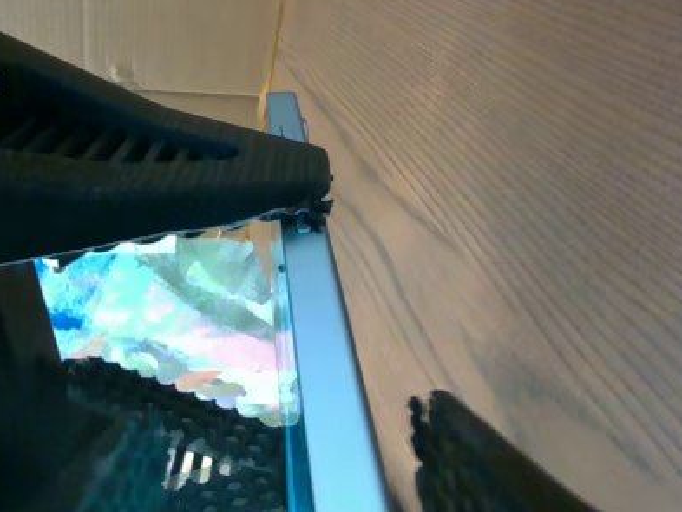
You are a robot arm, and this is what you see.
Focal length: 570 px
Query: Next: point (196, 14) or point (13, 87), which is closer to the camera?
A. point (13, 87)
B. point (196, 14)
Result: A.
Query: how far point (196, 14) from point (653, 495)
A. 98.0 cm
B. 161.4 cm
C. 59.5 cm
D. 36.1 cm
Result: C.
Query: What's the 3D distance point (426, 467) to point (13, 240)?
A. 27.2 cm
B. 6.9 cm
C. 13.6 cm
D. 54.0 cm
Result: B.
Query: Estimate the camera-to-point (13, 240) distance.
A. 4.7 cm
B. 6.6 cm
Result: B.
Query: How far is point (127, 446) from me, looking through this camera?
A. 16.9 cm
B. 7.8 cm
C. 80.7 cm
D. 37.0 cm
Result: B.
